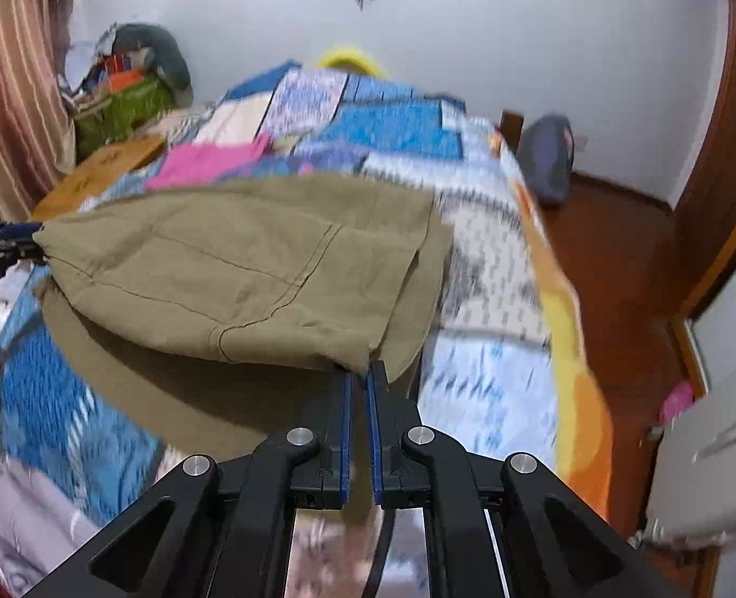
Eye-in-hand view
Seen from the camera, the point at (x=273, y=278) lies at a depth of 21.5 centimeters.
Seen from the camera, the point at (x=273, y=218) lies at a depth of 25.2 centimeters.
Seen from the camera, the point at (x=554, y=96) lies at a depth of 119.0 centimeters.
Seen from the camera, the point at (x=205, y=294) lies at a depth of 19.5 centimeters.
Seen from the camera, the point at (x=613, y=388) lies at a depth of 81.2 centimeters.
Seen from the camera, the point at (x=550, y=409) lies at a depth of 22.0 centimeters.
